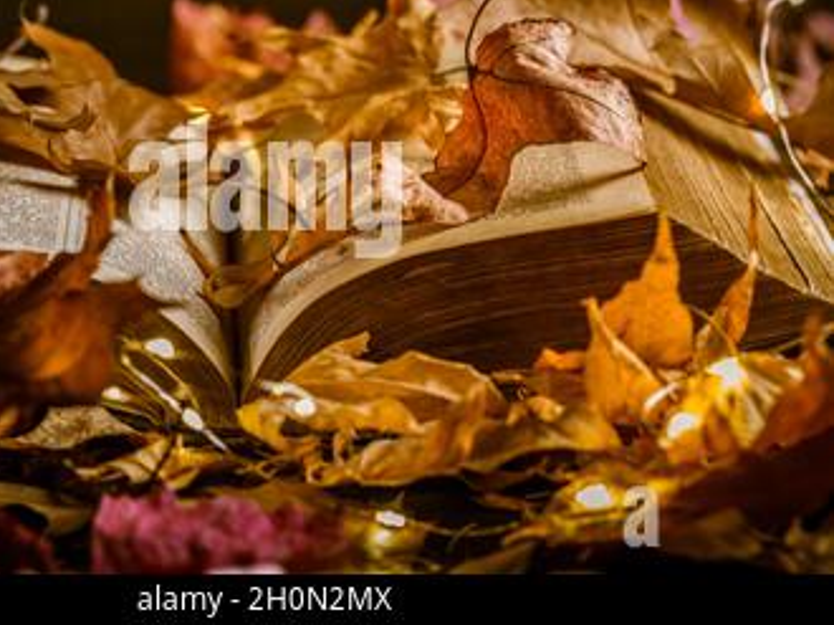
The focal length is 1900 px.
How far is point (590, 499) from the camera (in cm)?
49.4
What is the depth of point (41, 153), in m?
0.628
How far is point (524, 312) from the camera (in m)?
0.547
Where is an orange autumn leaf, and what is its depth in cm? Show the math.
Pixel: (380, 408)
Edges: (238, 421), (504, 408)
Apparent size = sqrt((504 - 238)**2 + (421 - 408)**2) = 266 px
Actual size ~ 7.3 cm
Distance from the camera = focal length * actual size / apparent size = 1900 * 7.3 / 266 = 52.1 cm
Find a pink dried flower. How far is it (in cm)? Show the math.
Pixel: (208, 535)
Edges: (92, 535), (344, 540)
Apparent size = sqrt((344 - 92)**2 + (540 - 535)**2) = 252 px
Actual size ~ 6.1 cm
Distance from the camera = focal length * actual size / apparent size = 1900 * 6.1 / 252 = 46.0 cm
